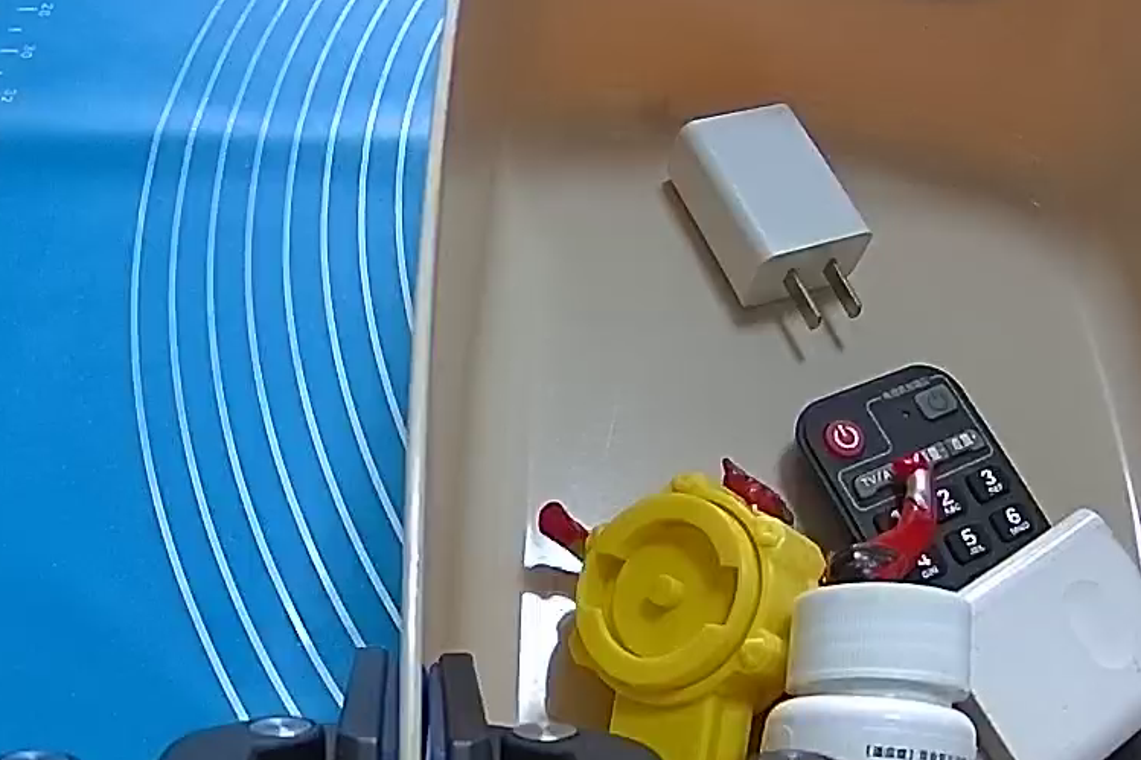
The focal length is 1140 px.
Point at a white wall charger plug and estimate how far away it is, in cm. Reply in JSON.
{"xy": [768, 226], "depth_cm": 26.8}
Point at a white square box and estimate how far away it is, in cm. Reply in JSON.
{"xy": [1077, 649], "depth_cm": 18.7}
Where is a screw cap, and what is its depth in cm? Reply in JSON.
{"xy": [882, 672], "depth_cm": 17.1}
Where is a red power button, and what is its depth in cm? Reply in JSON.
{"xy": [846, 437], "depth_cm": 24.5}
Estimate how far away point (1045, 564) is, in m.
0.197
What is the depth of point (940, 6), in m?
0.268
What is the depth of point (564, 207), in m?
0.293
